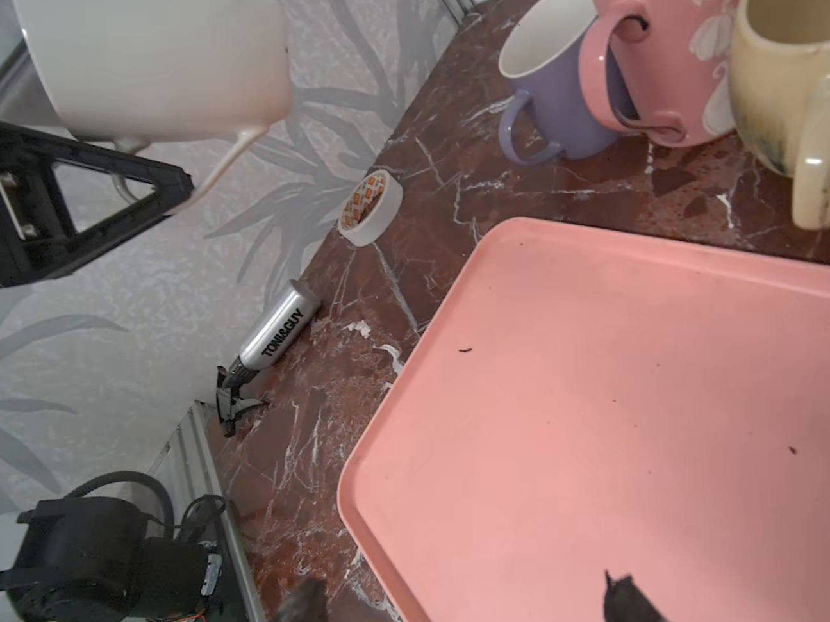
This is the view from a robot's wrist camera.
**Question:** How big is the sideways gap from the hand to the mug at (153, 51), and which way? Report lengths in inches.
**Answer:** left: 5.3

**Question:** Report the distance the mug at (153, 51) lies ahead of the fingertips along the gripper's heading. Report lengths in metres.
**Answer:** 0.170

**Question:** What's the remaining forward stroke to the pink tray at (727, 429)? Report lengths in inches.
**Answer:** 4.3

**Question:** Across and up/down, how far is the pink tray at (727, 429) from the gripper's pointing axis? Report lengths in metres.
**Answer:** right: 0.133 / down: 0.039

